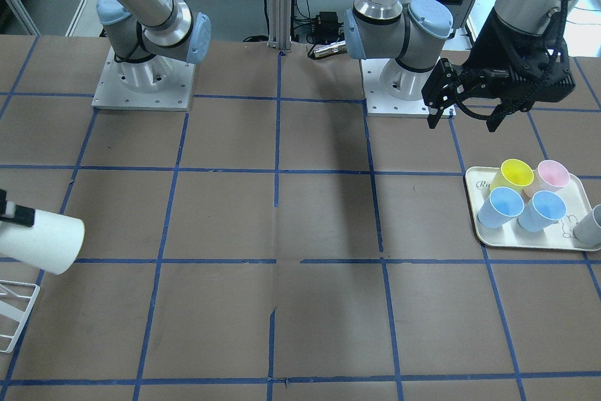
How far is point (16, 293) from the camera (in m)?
0.785
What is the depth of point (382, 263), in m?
0.862
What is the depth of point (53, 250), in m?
0.481
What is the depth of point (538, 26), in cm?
40.5
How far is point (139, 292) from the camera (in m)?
0.804
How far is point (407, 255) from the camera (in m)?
0.872
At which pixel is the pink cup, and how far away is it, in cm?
(549, 175), 94.4 cm
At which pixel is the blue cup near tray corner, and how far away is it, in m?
(502, 203), 0.905 m
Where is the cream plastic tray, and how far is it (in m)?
(479, 180), 0.981 m
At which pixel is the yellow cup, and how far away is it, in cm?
(514, 174), 93.7 cm
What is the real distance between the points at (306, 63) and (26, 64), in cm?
80.2
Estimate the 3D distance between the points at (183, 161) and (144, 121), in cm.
17.7
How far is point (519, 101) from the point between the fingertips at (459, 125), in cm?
8.1
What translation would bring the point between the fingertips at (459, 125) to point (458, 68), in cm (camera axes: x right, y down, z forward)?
-3.7, -5.3, -8.9
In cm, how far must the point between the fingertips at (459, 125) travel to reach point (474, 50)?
13.1
